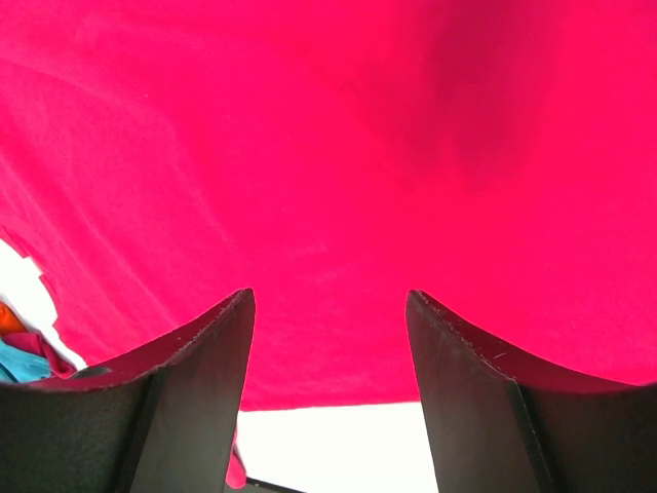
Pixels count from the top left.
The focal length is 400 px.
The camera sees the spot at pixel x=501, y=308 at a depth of 8.3 in.
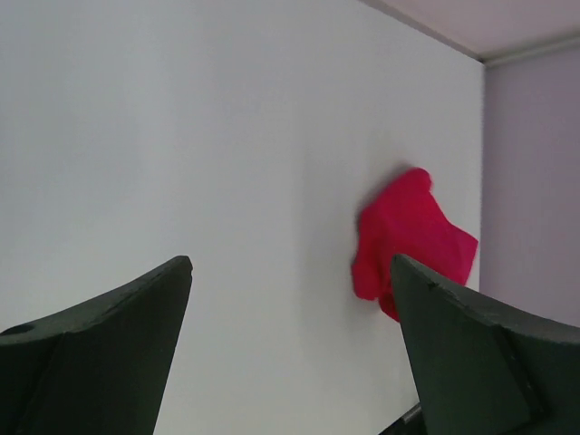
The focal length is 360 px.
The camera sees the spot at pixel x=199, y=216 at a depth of 14.7 in.
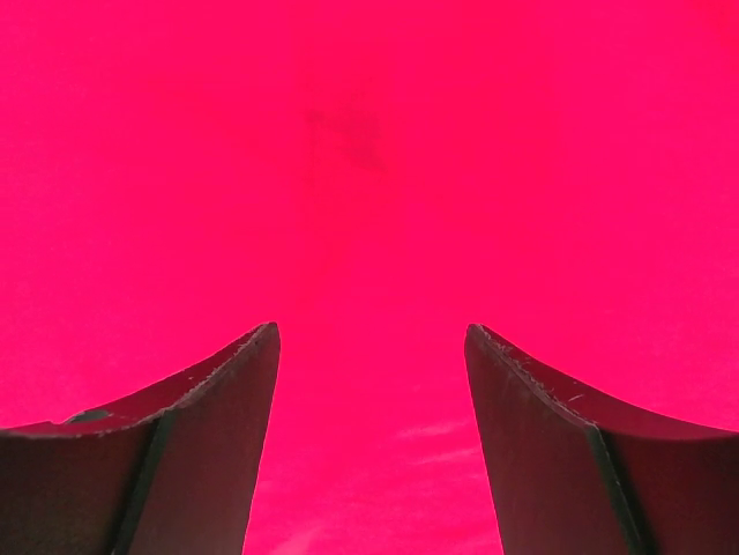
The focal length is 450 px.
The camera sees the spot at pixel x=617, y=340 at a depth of 10.2 in.
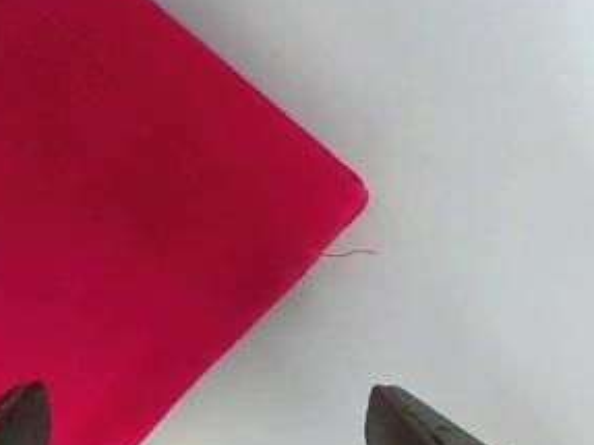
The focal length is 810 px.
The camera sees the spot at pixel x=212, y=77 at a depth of 6.2 in.
